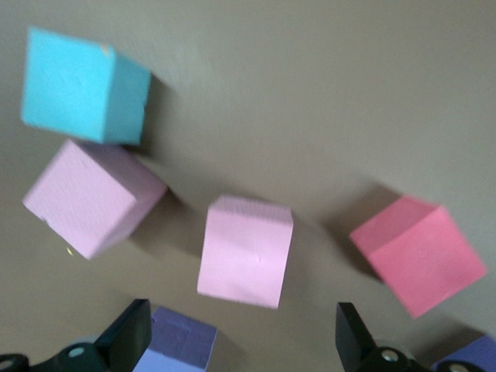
the purple-blue block at pixel [173, 363] in-plane end effector correction: left 6 cm and down 7 cm
required end effector move to reach the pink block at pixel [95, 192]: left 11 cm, up 6 cm and forward 6 cm
gap fingertips the purple block at pixel [247, 232]: 7 cm
fingertip plane to the purple-blue block at pixel [173, 363]: 7 cm
